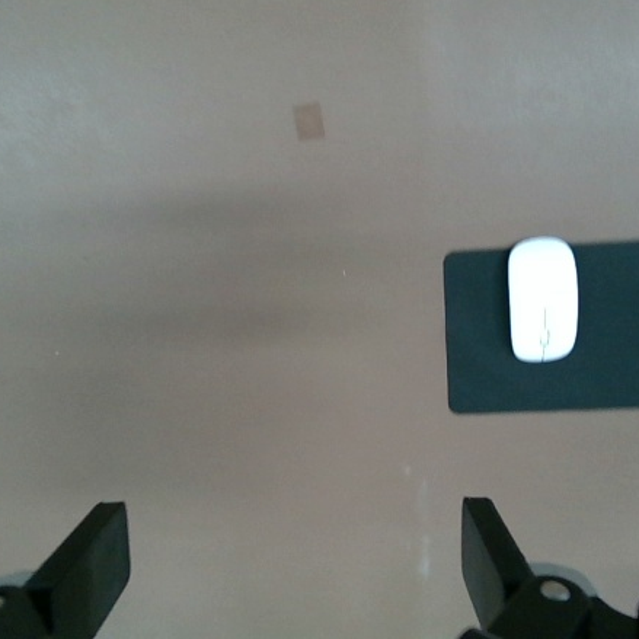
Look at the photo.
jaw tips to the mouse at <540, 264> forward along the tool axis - 32.8 centimeters.
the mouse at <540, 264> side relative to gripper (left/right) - Right.
